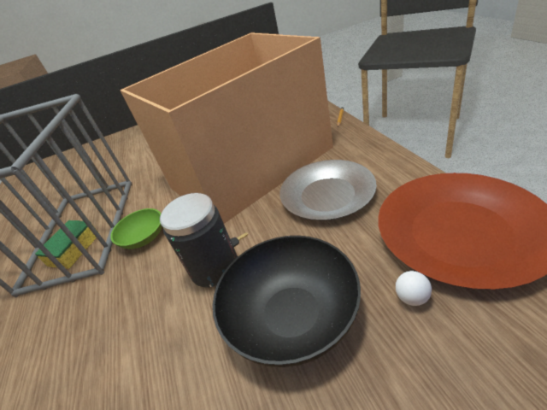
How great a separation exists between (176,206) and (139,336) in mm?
184

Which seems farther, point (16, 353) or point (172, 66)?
point (172, 66)

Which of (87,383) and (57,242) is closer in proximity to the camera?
(87,383)

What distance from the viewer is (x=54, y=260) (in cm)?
53.1

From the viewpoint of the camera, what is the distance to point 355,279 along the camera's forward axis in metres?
0.393

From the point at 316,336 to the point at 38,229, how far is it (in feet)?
2.115

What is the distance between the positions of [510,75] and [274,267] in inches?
91.37

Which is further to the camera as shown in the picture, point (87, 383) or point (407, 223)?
point (407, 223)

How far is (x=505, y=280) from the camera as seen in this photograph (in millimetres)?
384

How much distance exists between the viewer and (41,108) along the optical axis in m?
0.637

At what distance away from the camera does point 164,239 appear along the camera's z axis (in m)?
0.600

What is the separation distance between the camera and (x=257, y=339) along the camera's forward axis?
1.331 ft

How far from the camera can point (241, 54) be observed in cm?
70.8

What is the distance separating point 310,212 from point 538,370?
0.337m

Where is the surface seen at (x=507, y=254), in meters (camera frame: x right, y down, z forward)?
(0.296, 0.063, 0.426)

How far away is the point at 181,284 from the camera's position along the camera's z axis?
1.673ft

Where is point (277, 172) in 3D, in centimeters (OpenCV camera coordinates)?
(0.7, -6.1, 63.5)
